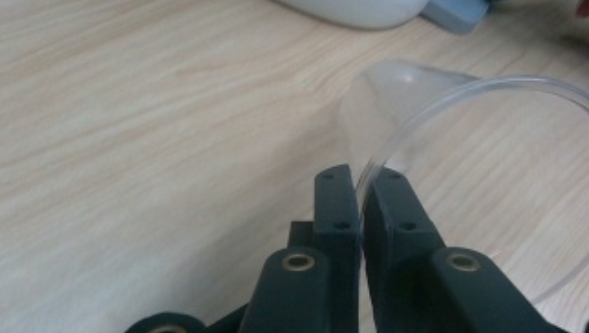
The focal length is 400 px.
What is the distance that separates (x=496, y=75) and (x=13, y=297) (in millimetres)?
257

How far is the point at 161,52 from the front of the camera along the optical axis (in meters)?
0.212

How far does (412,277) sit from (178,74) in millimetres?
166

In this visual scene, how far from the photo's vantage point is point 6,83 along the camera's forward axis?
191mm

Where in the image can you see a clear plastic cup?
(489,167)

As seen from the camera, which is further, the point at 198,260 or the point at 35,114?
the point at 35,114

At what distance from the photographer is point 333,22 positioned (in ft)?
0.781

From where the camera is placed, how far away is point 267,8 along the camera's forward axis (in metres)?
0.239

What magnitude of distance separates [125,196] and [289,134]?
7.7 centimetres

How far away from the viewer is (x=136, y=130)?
18.4cm

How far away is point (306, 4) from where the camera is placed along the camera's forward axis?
0.755 feet

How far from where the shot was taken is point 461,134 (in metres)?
0.198

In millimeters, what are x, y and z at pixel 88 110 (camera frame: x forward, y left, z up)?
(188, 94, 25)

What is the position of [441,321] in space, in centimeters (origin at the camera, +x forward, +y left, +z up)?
(6.7, -2.6, -2.7)

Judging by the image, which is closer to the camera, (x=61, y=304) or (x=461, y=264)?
(x=461, y=264)

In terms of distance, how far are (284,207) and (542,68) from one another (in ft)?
0.623

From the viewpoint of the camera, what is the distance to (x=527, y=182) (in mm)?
184

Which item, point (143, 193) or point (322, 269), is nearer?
point (322, 269)
